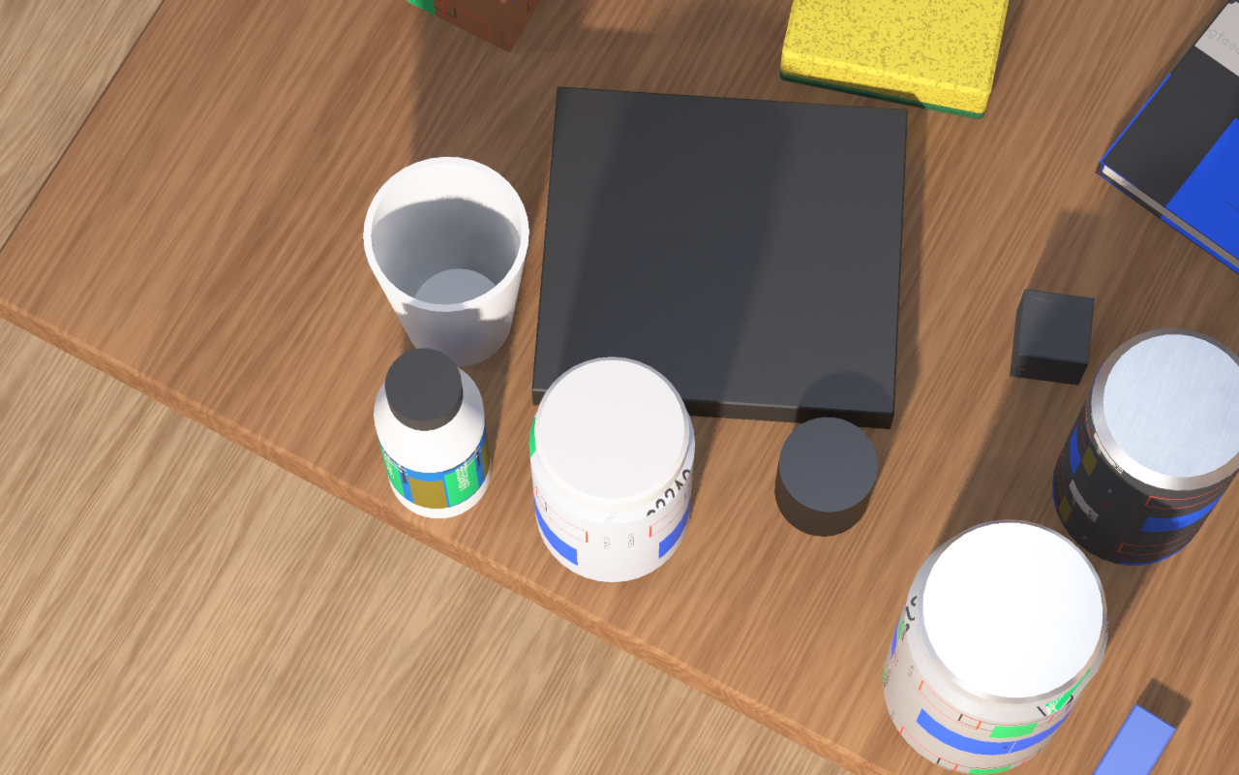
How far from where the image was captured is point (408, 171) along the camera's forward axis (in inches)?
48.72

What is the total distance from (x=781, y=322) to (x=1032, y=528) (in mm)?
185

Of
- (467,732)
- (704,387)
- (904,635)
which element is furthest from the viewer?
(467,732)

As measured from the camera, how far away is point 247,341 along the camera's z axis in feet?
4.331

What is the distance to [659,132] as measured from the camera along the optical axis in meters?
1.327

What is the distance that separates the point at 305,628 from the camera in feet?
6.413

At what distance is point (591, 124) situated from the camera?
4.358ft

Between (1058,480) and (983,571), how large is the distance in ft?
0.442

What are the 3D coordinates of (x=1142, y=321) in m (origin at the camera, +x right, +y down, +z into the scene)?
(0.226, -0.029, 1.323)

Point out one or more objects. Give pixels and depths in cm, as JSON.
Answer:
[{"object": "jar", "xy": [994, 646], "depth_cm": 114.5}, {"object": "cup", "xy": [449, 255], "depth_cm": 131.4}]

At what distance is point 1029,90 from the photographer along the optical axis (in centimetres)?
135.7

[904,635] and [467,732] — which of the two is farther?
[467,732]

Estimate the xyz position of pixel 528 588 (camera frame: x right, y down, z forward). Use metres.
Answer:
(-0.038, 0.085, 1.293)

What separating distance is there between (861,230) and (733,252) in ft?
0.183

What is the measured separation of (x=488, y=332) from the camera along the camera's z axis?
127.3cm

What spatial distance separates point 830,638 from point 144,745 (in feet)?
2.520

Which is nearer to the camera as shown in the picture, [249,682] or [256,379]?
[256,379]

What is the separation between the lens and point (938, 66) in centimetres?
132.9
